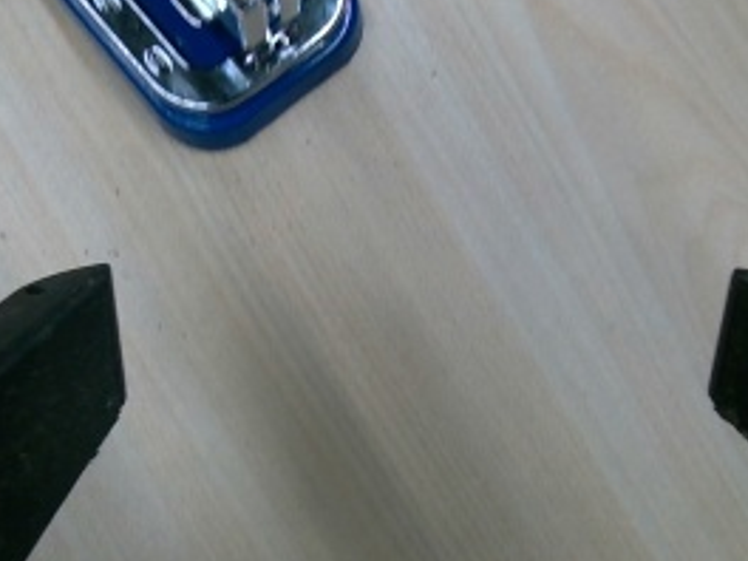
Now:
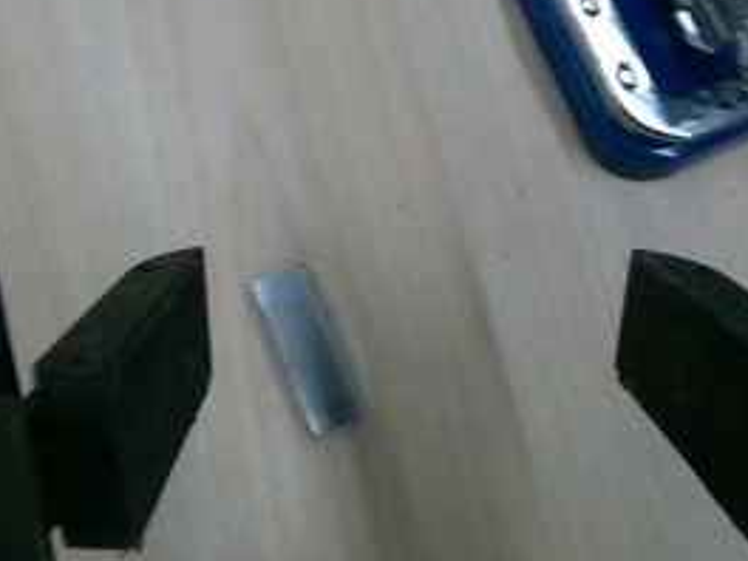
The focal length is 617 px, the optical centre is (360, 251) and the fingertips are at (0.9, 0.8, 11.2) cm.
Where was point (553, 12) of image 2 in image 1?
[90, 17]
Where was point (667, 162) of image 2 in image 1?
[229, 129]
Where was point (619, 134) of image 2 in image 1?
[178, 116]
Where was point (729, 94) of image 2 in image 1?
[244, 59]
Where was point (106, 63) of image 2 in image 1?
out of view
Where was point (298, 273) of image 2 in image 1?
out of view
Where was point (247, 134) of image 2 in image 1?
out of view
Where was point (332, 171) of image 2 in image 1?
out of view
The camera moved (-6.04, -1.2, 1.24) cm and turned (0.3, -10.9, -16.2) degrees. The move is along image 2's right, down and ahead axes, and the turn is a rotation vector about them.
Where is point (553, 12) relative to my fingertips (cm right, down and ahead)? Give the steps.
In image 1: (90, 17)
Lens distortion: small
With the camera's turn undone = (90, 17) rotated by (-0.3, 10.9, 16.2) degrees = (289, -14)
Parallax in x = 289 - 553 = -264 px
Pixels from centre = 289 - 360 = -71 px
Depth = (focal length * move right - pixels from centre * move ahead) / parallax = (617 * (-6.04) - (-71) * 1.24) / (-264) = (-3726.68 - (-88.04)) / (-264) = -3638.64 / (-264) = 13.8 cm
Right of the camera = (x - centre x) * depth / focal length = (553 - 360) * 13.8 / 617 = 4.3 cm
Down from the camera = (y - centre y) * depth / focal length = (12 - 251) * 13.8 / 617 = -5.3 cm
Offset = (right, down, depth) - fingertips = (4.3, -5.3, 13.8) - (0.9, 0.8, 11.2) = (3.4, -6.1, 2.6) cm
Is that point where the fingertips would close? no
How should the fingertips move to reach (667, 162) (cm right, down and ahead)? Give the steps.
In image 1: (229, 129)
Lens distortion: small
With the camera's turn undone = (229, 129) rotated by (-0.3, 10.9, 16.2) degrees = (385, 119)
Parallax in x = 385 - 667 = -282 px
Pixels from centre = 385 - 360 = 25 px
Depth = (focal length * move right - pixels from centre * move ahead) / parallax = (617 * (-6.04) - 25 * 1.24) / (-282) = (-3726.68 - 31) / (-282) = -3757.68 / (-282) = 13.3 cm
Right of the camera = (x - centre x) * depth / focal length = (667 - 360) * 13.3 / 617 = 6.6 cm
Down from the camera = (y - centre y) * depth / focal length = (162 - 251) * 13.3 / 617 = -1.9 cm
Offset = (right, down, depth) - fingertips = (6.6, -1.9, 13.3) - (0.9, 0.8, 11.2) = (5.7, -2.7, 2.1) cm
Is that point where the fingertips would close? no
